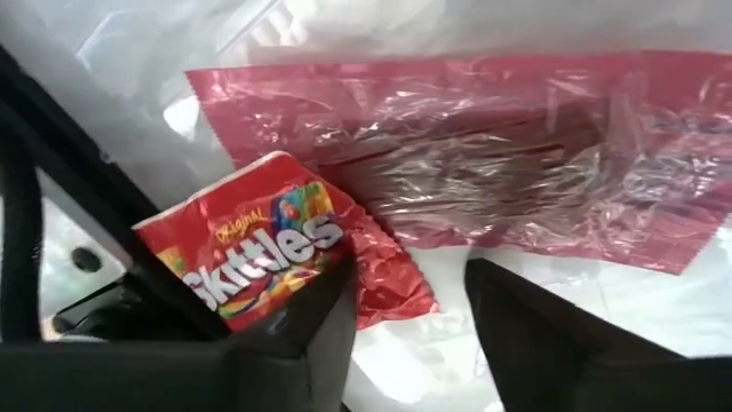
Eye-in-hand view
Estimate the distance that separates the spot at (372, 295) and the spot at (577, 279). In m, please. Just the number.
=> 0.056
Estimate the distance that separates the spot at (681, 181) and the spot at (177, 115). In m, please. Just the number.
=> 0.125
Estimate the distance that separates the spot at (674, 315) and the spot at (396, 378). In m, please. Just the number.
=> 0.094
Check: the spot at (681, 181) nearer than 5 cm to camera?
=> no
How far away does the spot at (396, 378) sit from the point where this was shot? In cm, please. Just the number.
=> 14.7
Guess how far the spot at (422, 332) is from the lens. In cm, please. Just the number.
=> 12.8
